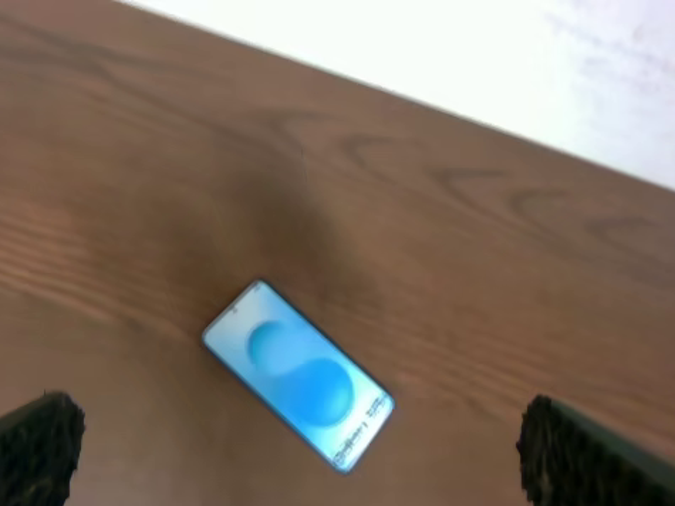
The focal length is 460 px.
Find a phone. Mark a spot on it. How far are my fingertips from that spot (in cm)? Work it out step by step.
Where the fingertips would meet: pixel (300, 419), depth ≈ 9.5 cm
Phone: pixel (303, 375), depth ≈ 37.7 cm
Forward = object depth - fingertip depth = 37.7 - 9.5 = 28.2 cm
Right of the fingertips ≈ 0.0 cm
Down from the fingertips ≈ 6.4 cm
Total distance = sqrt(forward^2 + right^2 + down^2) = sqrt(28.2^2 + 0.0^2 + 6.4^2) = 28.9 cm
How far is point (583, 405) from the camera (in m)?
0.436
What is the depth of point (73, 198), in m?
0.400
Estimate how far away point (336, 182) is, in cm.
47.5
